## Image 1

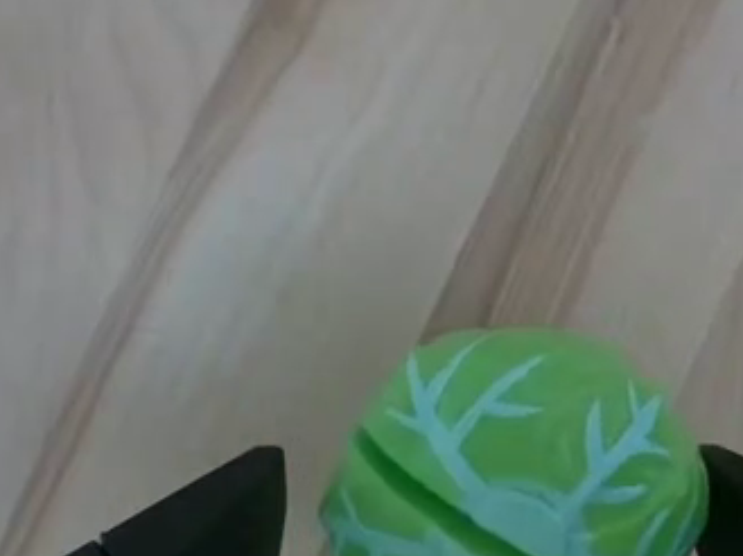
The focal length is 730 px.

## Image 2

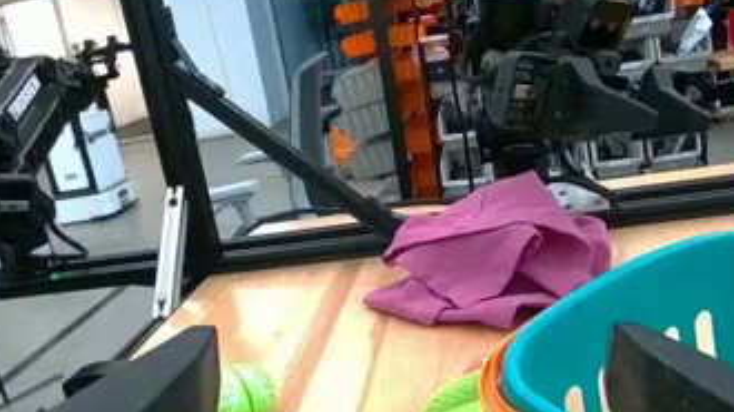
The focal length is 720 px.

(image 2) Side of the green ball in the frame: left.
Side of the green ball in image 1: right.
